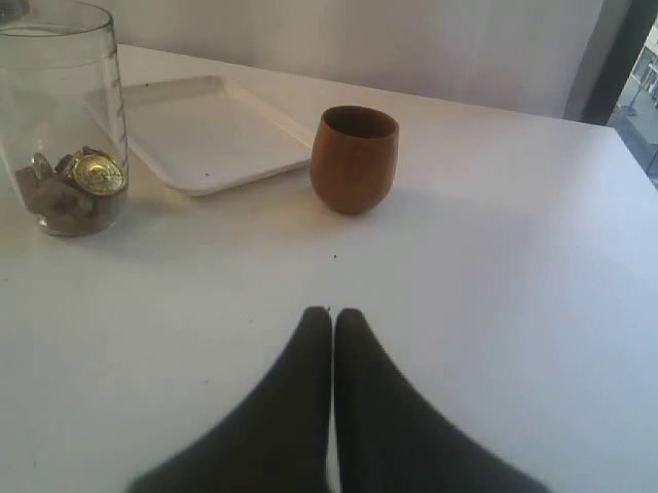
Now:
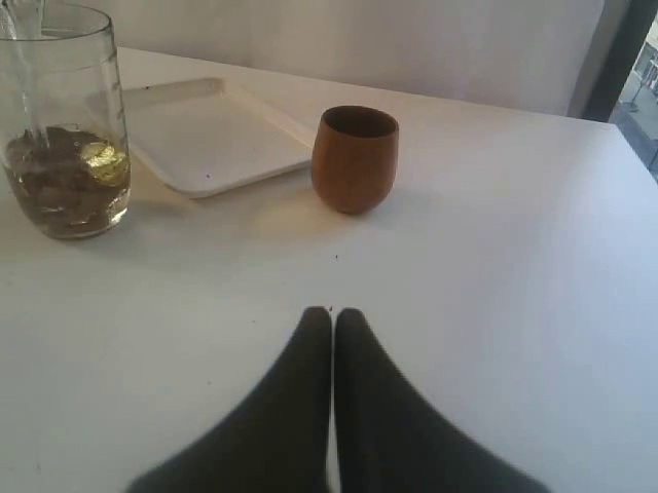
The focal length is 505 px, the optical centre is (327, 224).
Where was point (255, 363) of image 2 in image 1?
[253, 362]
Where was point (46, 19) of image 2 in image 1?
[48, 14]
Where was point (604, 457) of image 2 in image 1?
[600, 459]
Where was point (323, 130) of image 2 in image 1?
[322, 130]
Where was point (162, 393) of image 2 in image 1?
[160, 392]
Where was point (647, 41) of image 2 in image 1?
[646, 45]
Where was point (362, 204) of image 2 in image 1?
[361, 204]
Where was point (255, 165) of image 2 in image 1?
[254, 164]
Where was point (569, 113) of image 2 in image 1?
[566, 115]
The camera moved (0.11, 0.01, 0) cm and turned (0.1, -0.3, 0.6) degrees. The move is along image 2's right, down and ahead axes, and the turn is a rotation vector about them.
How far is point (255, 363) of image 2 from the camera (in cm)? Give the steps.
In image 1: (253, 362)
Lens distortion: small
Without the rotation = (253, 362) rotated by (-0.1, 0.3, -0.6) degrees = (257, 364)
Shift in x = 257 - 255 = 2 px, too small to triangulate
Depth ~ 30.4 cm
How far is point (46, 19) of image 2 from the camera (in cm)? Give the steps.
In image 1: (48, 14)
Lens distortion: small
Without the rotation = (48, 14) rotated by (-0.1, 0.3, -0.6) degrees = (49, 19)
Shift in x = 49 - 46 = 3 px, too small to triangulate
Depth ~ 33.2 cm
